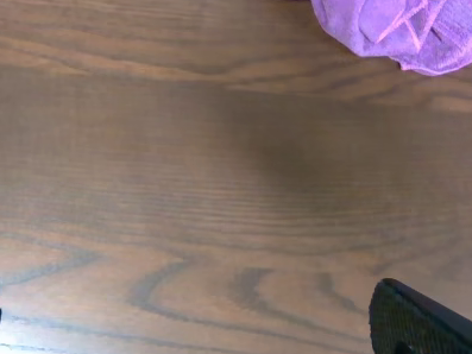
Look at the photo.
> How would you describe where the purple cloth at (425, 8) is, relative to the fingers, on all three gripper axes (centimeters)?
right: 25.5 cm, up: 5.5 cm, forward: 36.4 cm
